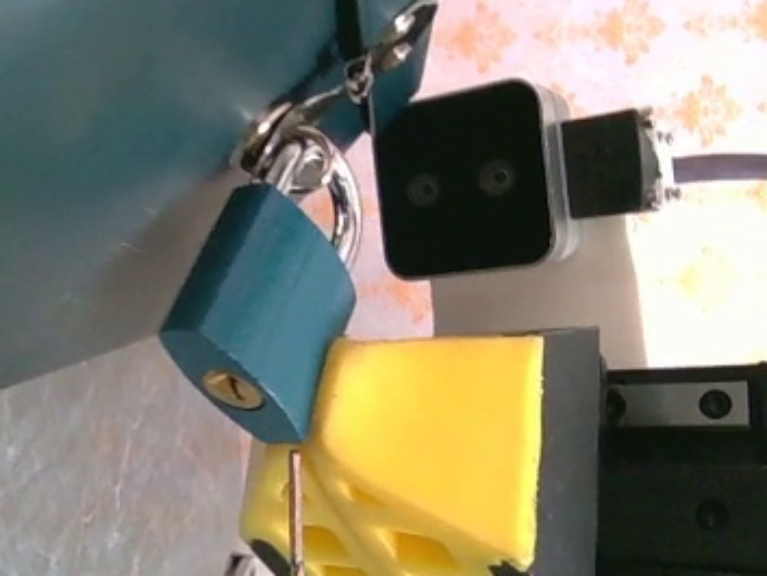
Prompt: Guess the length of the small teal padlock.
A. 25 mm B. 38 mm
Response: B

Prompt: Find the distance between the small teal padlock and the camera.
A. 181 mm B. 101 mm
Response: B

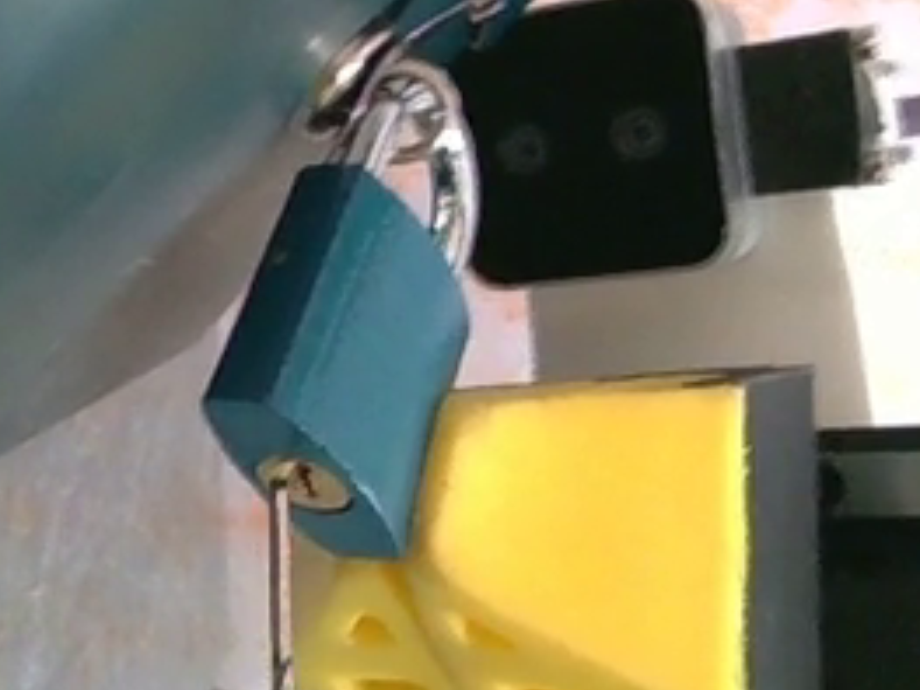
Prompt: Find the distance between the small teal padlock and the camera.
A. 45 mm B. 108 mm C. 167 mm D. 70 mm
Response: B

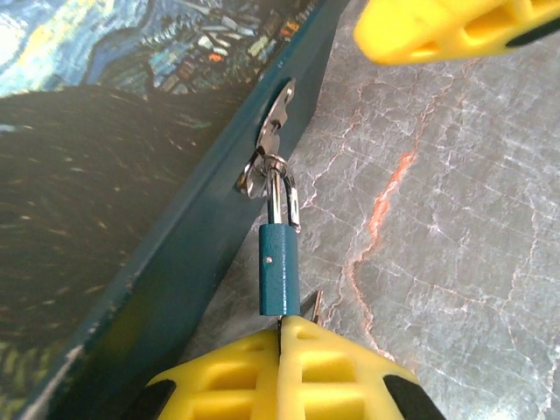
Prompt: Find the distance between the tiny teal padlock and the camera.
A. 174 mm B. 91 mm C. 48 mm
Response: B

